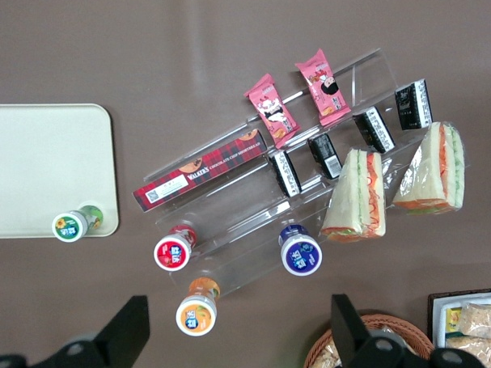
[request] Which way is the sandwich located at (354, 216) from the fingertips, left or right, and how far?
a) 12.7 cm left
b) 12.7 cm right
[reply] b)
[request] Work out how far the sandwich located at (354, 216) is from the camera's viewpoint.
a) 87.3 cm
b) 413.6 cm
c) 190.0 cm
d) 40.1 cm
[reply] d)
